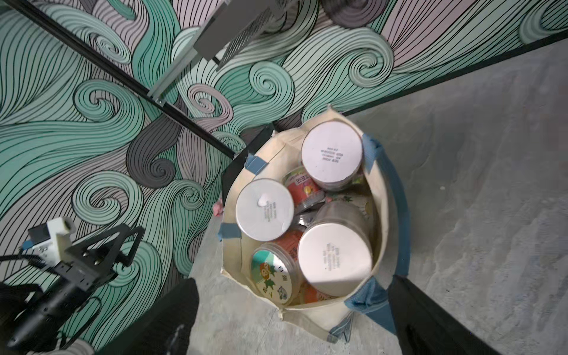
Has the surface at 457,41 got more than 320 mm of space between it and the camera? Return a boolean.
True

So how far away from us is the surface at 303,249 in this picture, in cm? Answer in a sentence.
In this image, the depth of the surface at 303,249 is roughly 24.2 cm.

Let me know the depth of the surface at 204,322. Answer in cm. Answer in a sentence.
From where the picture was taken, the surface at 204,322 is about 57.3 cm away.

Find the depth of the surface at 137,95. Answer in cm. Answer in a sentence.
Measured from the camera, the surface at 137,95 is 75.7 cm away.

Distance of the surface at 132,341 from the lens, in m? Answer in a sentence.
The surface at 132,341 has a depth from the camera of 0.065 m.

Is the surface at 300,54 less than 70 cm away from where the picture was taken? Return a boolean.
True

